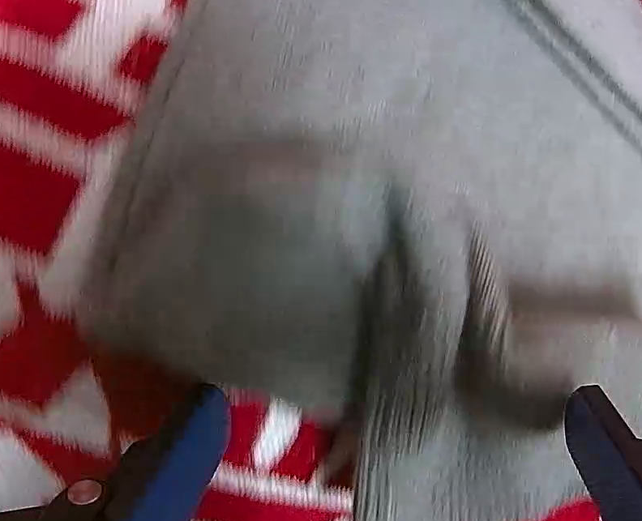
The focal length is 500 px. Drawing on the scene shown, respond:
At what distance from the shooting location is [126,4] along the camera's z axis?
0.125m

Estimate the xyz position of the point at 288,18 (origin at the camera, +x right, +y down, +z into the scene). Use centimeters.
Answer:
(-1.2, -7.2, 13.8)

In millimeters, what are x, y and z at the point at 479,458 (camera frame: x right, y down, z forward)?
(42, 55, 125)

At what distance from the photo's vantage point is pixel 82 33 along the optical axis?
119mm

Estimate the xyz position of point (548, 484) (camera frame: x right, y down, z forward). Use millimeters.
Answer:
(67, 70, 131)

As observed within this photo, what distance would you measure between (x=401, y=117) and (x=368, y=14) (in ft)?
0.126

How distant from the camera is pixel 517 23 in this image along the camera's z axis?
0.199 metres

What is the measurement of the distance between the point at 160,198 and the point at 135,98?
0.100ft

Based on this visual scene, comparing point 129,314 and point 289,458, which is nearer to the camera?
point 129,314

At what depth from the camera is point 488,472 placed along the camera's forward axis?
0.415 feet

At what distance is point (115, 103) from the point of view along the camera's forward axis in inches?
4.84

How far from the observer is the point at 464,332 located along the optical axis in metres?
0.116

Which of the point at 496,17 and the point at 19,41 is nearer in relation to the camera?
the point at 19,41

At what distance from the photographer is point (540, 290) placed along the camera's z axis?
7.01 inches

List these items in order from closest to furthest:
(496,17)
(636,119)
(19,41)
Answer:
(19,41), (496,17), (636,119)

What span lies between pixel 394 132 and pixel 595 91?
14.7cm

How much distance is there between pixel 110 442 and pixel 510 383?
4.18 inches

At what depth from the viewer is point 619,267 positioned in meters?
0.213

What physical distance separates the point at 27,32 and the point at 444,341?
140mm

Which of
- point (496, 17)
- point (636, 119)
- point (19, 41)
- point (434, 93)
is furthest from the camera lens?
point (636, 119)

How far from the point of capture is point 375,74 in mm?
153

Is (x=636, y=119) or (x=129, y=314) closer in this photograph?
(x=129, y=314)

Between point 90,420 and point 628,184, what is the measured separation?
0.269m
